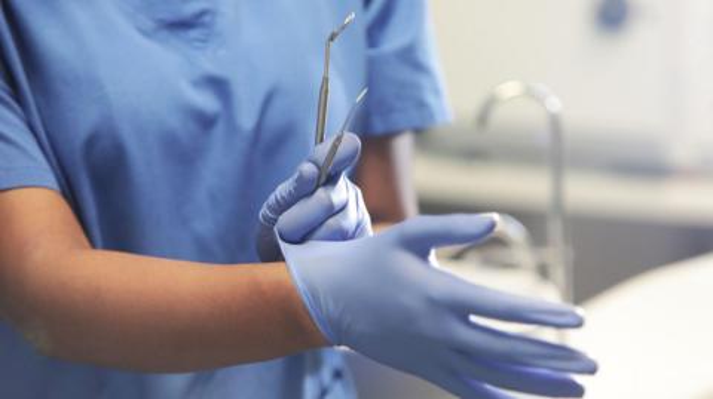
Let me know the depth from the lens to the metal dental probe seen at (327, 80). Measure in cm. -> 102.0 centimeters
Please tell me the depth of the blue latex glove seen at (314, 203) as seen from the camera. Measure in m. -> 0.948 meters
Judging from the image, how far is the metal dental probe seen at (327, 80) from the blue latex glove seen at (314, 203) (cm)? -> 10.5 centimeters
